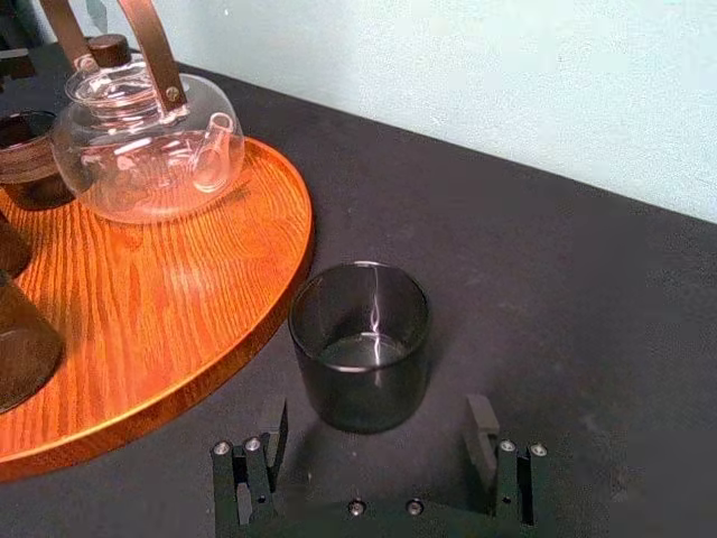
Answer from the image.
Is the spot at pixel 61,214 nearer to the point the photo was taken from than the spot at pixel 449,303? -> No.
What's the spatial distance between the spot at pixel 277,336 and the spot at pixel 61,214, in metres? Tell me briefly. -> Estimated: 0.244 m.
What is the depth value of the spot at pixel 404,421, in metres? Answer in a sentence. -> It's roughly 0.221 m from the lens.
Taking 0.3 m as the threshold, is the spot at pixel 35,90 beyond it from the camera? -> Yes.
The spot at pixel 482,135 from the spot at pixel 35,90, distance, in metres? Tell me briefly. -> Just about 0.588 m.
I'm trying to tell which is farther from the camera, the spot at pixel 277,336 or the spot at pixel 594,399. Answer in a sentence. -> My answer is the spot at pixel 277,336.
